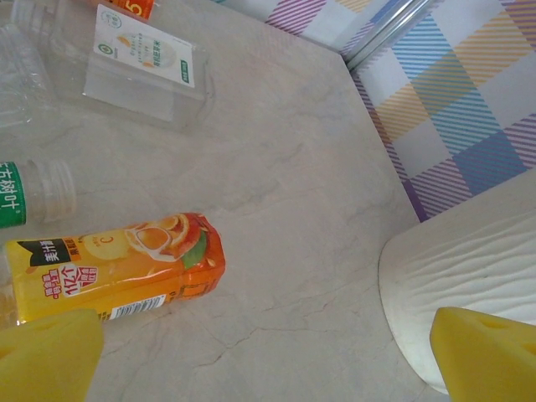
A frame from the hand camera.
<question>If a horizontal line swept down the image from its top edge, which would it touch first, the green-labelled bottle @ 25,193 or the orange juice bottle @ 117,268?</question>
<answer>the green-labelled bottle</answer>
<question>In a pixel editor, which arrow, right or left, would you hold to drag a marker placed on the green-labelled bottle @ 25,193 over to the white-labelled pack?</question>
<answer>right</answer>
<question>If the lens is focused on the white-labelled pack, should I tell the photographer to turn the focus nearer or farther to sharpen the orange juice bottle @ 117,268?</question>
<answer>nearer</answer>
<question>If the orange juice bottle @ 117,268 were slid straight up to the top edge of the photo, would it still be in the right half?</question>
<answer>no</answer>
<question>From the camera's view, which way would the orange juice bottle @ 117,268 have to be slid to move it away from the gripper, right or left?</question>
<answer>left</answer>
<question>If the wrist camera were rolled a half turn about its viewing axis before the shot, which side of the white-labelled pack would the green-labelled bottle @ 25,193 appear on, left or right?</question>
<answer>right</answer>
